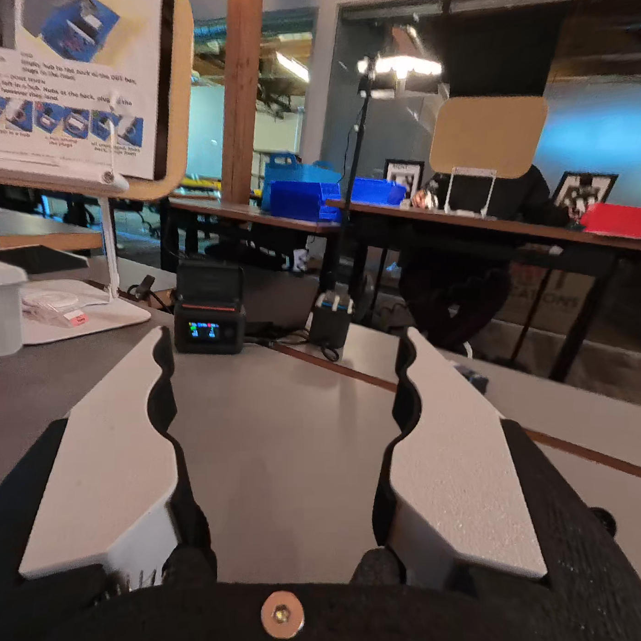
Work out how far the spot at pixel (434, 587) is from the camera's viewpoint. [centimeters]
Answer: From the viewpoint of this photo, the spot at pixel (434, 587) is 6.4 cm away.
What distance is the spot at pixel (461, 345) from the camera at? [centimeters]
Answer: The depth of the spot at pixel (461, 345) is 217.0 cm.
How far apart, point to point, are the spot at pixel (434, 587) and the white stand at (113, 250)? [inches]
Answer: distance from the spot at pixel (434, 587) to the white stand at (113, 250) is roughly 20.6 in
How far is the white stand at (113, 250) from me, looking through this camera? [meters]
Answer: The camera sees the white stand at (113, 250) at a depth of 0.475 m.
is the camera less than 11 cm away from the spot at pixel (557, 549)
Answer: yes
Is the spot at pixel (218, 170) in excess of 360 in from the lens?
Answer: no
